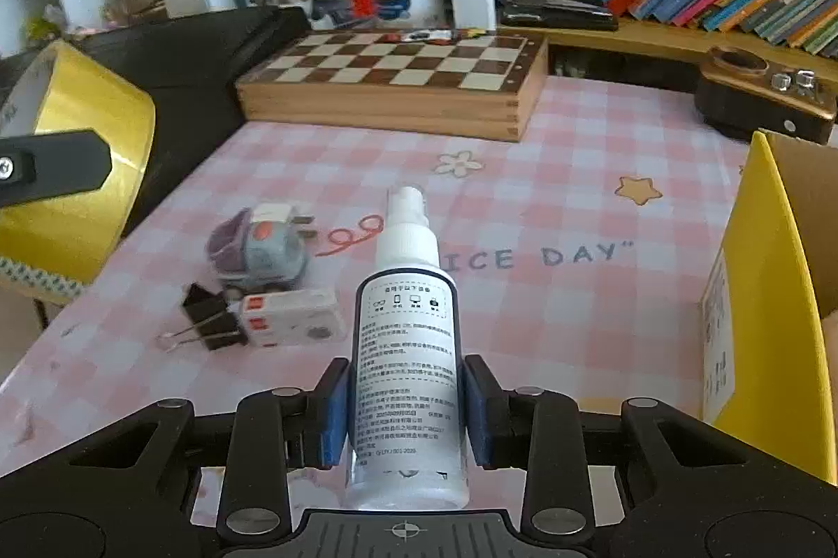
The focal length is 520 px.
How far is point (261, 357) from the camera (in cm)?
29.6
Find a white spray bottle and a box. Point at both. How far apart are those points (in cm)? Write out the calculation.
White spray bottle: pixel (404, 433), depth ≈ 10.8 cm
Box: pixel (815, 241), depth ≈ 21.4 cm
Difference in the image plane ≈ 21.9 cm
Depth difference = 21.4 − 10.8 = 10.6 cm
Total distance = √(difference in the image plane² + depth difference²) = √(21.9² + 10.6²) = 24.3 cm
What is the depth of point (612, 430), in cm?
8.3
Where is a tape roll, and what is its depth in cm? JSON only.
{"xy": [50, 247], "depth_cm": 13.2}
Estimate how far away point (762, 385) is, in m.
0.150
